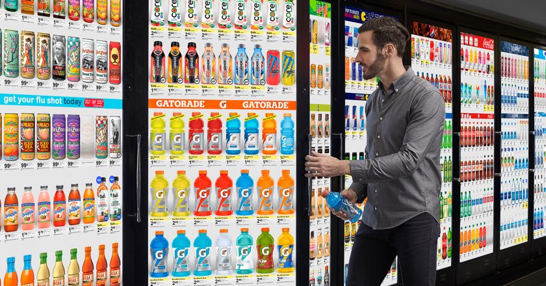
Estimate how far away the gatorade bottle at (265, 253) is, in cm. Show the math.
Endpoints: (265, 227), (265, 273)
Real size ≈ 29.5 cm
Size in the image = 273 - 227 = 46 px
Focal length ≈ 450 px
Depth = focal length × real size / size in the image = 450 × 29.5 / 46 = 288.6 cm
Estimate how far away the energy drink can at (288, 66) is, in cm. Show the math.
Endpoints: (288, 50), (288, 85)
Real size ≈ 22.9 cm
Size in the image = 85 - 50 = 35 px
Depth = focal length × real size / size in the image = 450 × 22.9 / 35 = 294.4 cm
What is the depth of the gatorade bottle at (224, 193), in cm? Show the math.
Endpoints: (223, 170), (223, 216)
Real size ≈ 28.4 cm
Size in the image = 216 - 170 = 46 px
Depth = focal length × real size / size in the image = 450 × 28.4 / 46 = 277.8 cm
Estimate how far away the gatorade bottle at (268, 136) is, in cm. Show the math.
Endpoints: (269, 113), (269, 154)
Real size ≈ 26.8 cm
Size in the image = 154 - 113 = 41 px
Depth = focal length × real size / size in the image = 450 × 26.8 / 41 = 294.1 cm
